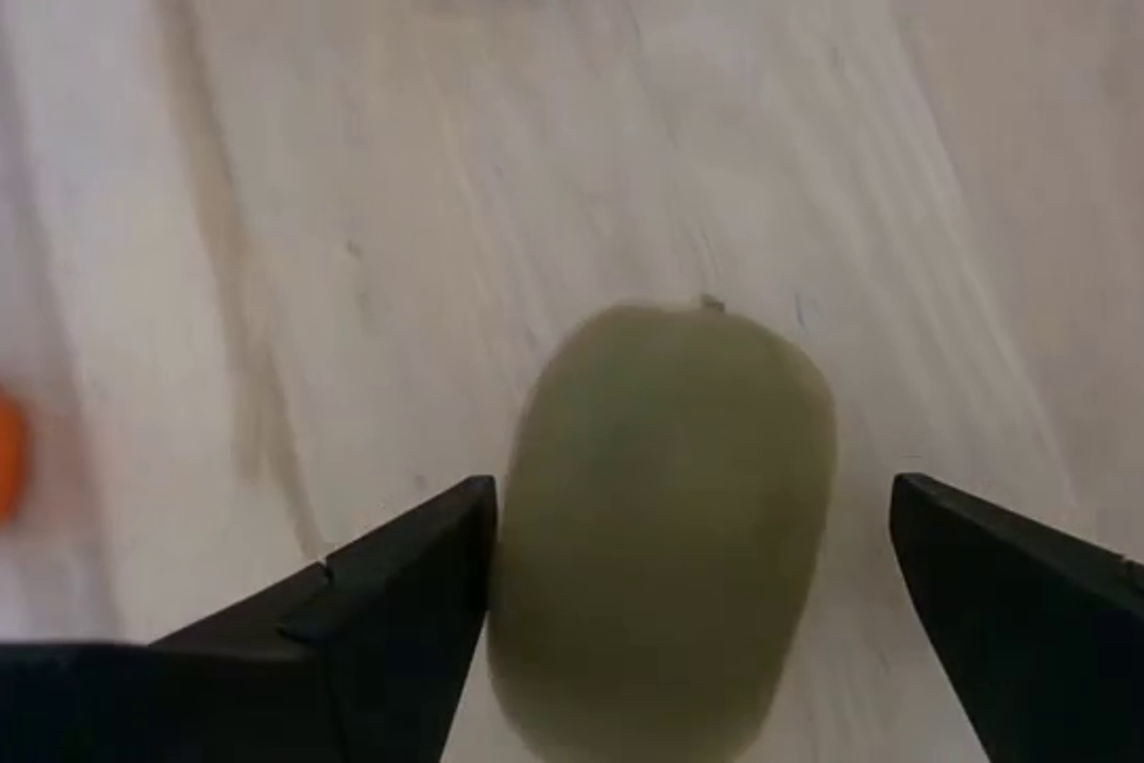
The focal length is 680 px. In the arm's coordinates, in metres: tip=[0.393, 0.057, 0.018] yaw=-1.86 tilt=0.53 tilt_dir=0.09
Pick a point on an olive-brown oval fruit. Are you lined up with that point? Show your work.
Olive-brown oval fruit: pixel (672, 469)
Spot straight below the gripper: (691, 501)
Offset right in the picture ≈ 0.000 m
Offset up in the picture ≈ 0.005 m
Picture right, in the arm's axes = (cos(yaw), sin(yaw)) = (cos(-1.86), sin(-1.86)) = (-0.285, -0.958)
Picture up, in the arm's axes = (-sin(yaw), cos(yaw)) = (0.958, -0.285)
Move = offset right × picture right + offset up × picture up = 0.000 × (-0.285, -0.958) + 0.005 × (0.958, -0.285) = (0.005, -0.001) m
New position = tip + move = (0.393, 0.057) + (0.005, -0.001) = (0.398, 0.056) m
Distance to move = √(0.005² + (-0.001)²) = 0.005 m
Lined up (within 0.02 m)? 0.005 < 0.02, so yes
